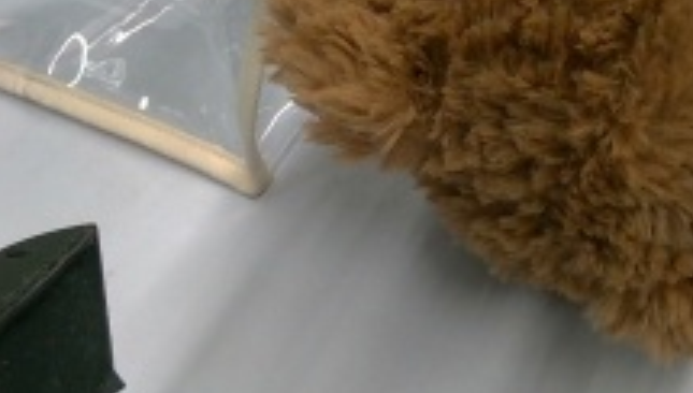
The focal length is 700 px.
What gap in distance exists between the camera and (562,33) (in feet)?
0.374

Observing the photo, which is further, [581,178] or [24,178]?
[24,178]

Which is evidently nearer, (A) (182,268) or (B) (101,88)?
(A) (182,268)

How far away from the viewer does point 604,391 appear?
204mm

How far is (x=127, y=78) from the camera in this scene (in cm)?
29.5

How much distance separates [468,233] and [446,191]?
0.011 meters

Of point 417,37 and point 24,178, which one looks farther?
point 24,178

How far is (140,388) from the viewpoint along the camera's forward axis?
21.9 centimetres

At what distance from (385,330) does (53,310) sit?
153mm

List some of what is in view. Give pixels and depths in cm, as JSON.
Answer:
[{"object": "bear", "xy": [620, 62], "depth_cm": 11.2}]

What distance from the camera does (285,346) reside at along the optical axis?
0.731 ft

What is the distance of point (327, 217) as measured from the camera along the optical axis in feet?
0.814

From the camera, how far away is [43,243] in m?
0.087

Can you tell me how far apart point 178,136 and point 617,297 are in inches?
7.18

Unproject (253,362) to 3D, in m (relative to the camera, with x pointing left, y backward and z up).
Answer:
(0.029, -0.221, -0.052)

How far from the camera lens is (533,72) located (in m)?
0.117

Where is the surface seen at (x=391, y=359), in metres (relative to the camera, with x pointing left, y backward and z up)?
(-0.014, -0.216, -0.051)
